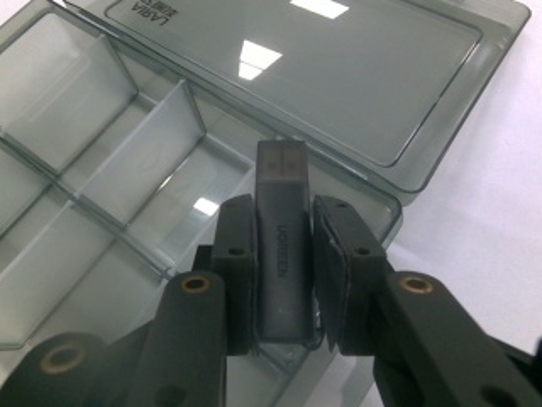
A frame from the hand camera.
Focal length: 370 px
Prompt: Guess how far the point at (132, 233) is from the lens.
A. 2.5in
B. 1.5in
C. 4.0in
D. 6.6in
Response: D. 6.6in

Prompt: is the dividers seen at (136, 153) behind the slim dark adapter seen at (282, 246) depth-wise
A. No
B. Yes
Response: B. Yes

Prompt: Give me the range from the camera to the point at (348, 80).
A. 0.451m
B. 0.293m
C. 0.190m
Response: C. 0.190m

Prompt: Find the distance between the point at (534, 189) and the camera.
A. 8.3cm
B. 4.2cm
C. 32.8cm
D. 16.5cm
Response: D. 16.5cm

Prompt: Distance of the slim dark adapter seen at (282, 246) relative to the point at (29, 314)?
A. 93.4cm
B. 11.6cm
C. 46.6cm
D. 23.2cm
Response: B. 11.6cm

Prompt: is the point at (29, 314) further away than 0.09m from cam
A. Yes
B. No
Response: A. Yes

